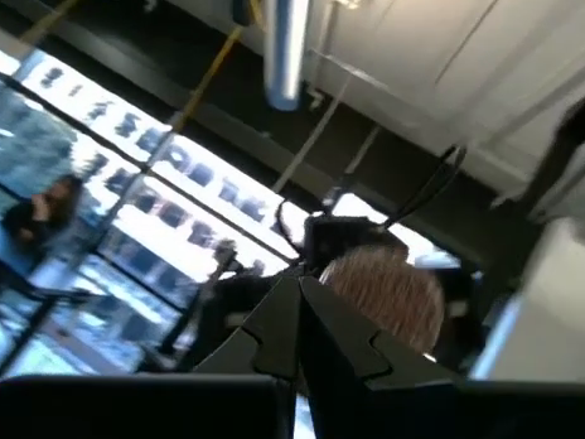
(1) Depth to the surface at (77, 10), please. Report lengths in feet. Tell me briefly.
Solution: 11.9 ft, roughly.
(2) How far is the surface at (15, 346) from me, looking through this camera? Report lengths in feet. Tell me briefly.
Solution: I'd estimate 6.8 ft.
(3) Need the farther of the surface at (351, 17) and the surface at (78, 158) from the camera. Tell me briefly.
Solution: That would be the surface at (78, 158).
